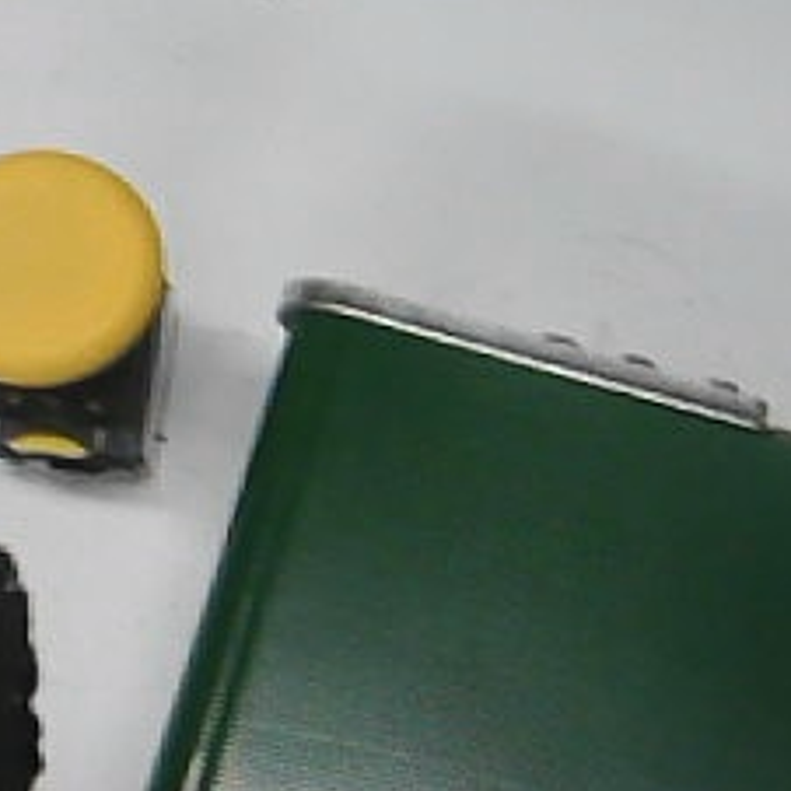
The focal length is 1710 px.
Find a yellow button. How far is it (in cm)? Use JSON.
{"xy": [36, 246], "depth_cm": 27.1}
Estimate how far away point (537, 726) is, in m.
0.259
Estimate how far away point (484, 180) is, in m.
0.363
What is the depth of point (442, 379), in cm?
27.5
